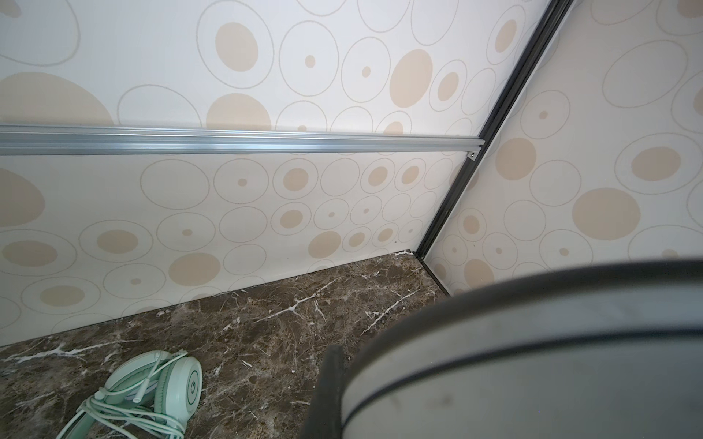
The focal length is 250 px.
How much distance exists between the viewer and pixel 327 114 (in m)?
0.488

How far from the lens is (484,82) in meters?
0.608

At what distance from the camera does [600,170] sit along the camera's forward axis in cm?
52.5

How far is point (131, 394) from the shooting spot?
40.9cm

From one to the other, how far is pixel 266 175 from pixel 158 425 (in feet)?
1.430

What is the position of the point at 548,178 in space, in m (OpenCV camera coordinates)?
(0.494, -0.095, 0.608)

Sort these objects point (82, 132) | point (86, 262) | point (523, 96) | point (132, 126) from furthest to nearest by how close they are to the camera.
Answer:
point (523, 96) > point (86, 262) > point (132, 126) > point (82, 132)

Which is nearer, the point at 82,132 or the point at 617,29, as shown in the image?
the point at 82,132

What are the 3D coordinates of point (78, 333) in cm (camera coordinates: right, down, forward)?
(-57.2, 22.6, 52.0)

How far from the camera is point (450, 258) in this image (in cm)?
89.7

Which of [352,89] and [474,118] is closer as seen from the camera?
[352,89]

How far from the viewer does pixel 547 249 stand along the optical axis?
627 mm

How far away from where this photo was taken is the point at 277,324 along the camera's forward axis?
632mm

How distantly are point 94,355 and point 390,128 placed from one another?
0.772m

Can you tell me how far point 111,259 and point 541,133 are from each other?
39.03 inches

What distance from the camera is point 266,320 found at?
2.080 feet

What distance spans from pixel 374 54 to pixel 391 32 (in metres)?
0.045

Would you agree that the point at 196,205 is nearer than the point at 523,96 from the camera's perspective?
Yes

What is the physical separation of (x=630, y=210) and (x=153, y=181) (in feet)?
2.986

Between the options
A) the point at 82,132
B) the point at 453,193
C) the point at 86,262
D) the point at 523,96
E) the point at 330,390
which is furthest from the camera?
the point at 453,193

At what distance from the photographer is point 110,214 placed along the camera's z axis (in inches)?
16.97

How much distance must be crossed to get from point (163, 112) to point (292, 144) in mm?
196

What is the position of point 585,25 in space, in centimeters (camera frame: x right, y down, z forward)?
(50.2, -38.4, 52.1)
